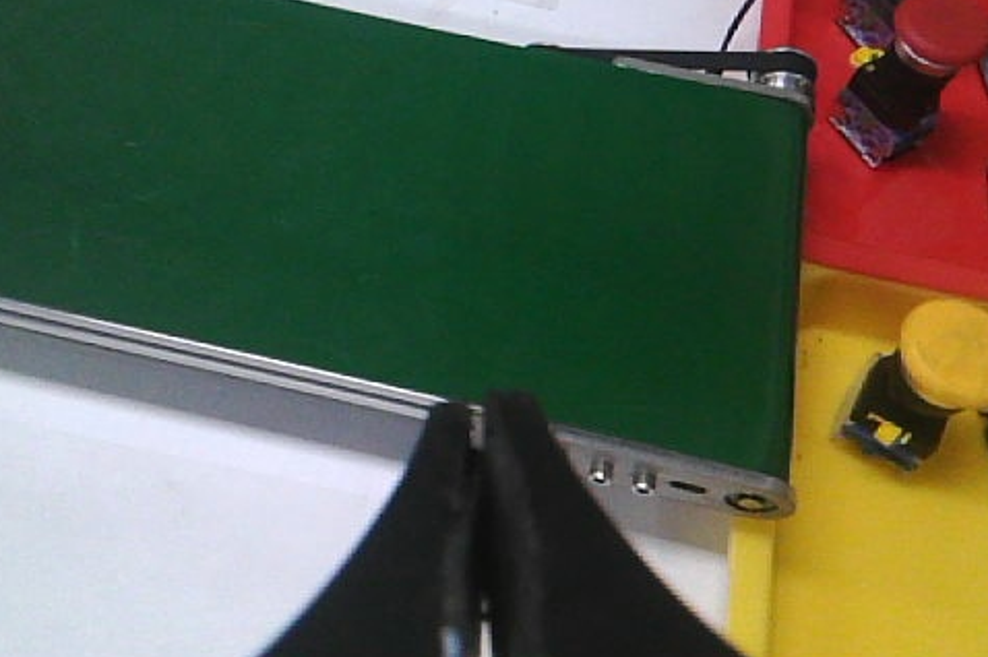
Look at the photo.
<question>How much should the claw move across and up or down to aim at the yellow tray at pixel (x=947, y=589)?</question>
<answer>0.163 m right and 0.186 m down</answer>
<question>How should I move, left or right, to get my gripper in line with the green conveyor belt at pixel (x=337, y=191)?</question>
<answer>left</answer>
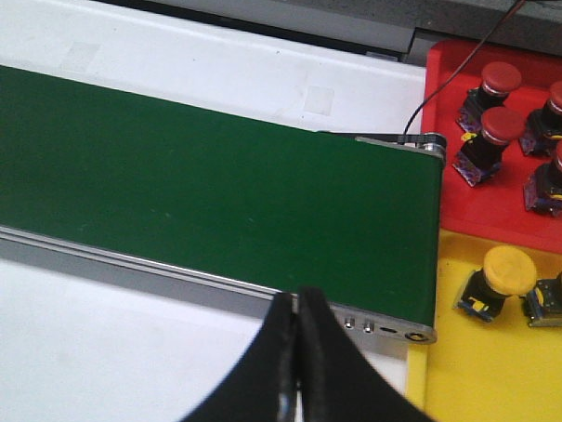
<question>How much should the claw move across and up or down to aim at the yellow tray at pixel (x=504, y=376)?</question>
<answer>0.161 m right and 0.186 m down</answer>
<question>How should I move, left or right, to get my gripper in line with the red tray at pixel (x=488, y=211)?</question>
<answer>right</answer>
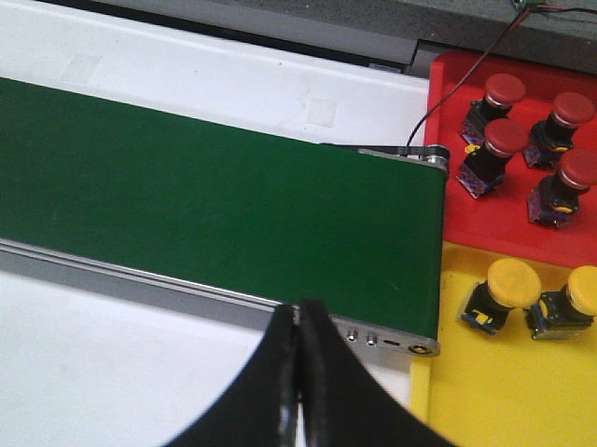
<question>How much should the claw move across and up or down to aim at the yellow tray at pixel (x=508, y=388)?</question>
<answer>0.163 m right and 0.186 m down</answer>
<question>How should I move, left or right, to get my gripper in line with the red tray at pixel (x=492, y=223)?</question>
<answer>right</answer>
